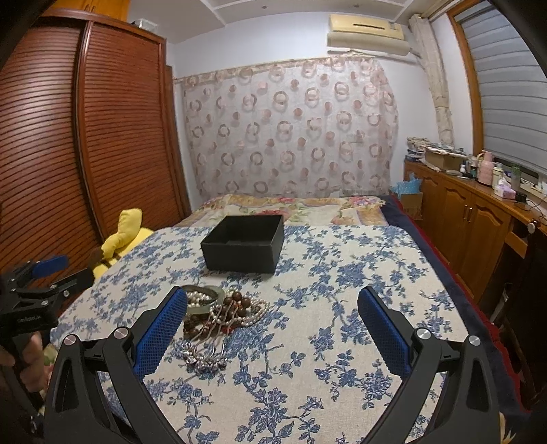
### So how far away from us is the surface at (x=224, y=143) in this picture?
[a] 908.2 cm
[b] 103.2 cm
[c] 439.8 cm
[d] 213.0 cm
[d]

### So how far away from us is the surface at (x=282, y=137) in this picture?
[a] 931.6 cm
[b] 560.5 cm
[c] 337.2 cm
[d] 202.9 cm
[d]

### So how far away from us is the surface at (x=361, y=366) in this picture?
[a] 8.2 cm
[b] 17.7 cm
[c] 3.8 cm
[b]

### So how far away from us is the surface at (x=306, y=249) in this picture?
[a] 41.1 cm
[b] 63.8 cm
[a]

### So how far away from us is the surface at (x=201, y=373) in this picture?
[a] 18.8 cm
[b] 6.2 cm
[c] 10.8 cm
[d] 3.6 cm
[a]

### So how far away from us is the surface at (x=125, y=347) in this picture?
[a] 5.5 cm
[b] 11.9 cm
[a]

